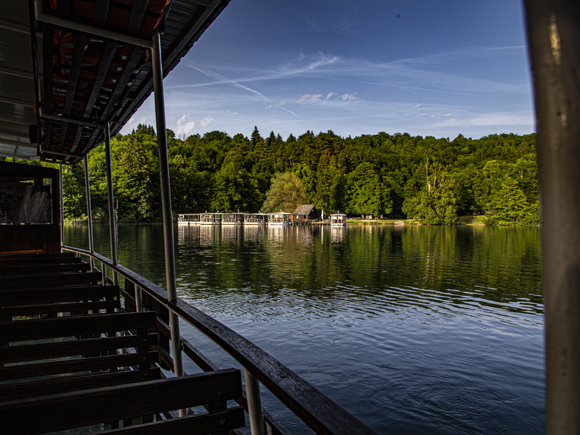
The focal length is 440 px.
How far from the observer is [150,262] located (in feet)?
76.9

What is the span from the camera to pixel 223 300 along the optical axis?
47.9 ft

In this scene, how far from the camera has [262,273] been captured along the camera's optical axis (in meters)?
20.2

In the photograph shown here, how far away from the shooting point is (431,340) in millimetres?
10722

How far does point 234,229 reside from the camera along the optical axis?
60.5m

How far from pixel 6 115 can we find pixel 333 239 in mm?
36041

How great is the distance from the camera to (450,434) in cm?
681

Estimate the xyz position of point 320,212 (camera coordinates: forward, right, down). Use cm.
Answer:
(7876, 528, -97)

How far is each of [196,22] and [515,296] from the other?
16.4 metres

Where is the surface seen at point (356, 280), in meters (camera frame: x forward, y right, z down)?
(18.85, 2.80, 2.66)

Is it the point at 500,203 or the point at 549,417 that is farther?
the point at 500,203

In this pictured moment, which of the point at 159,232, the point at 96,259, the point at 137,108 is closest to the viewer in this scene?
the point at 137,108

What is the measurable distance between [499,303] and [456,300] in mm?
1308

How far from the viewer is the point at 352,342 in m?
10.4

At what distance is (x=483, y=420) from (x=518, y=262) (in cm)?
1909

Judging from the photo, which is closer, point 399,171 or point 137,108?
point 137,108

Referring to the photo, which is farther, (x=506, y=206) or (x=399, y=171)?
(x=399, y=171)

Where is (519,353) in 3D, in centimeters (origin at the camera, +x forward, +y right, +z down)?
(1003, 509, 304)

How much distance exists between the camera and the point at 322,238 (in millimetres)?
41526

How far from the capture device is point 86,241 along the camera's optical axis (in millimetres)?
35636

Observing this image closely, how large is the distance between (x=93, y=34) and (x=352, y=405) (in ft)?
22.9

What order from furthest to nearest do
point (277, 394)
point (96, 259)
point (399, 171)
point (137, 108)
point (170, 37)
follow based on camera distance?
point (399, 171)
point (96, 259)
point (137, 108)
point (170, 37)
point (277, 394)

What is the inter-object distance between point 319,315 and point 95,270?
720cm
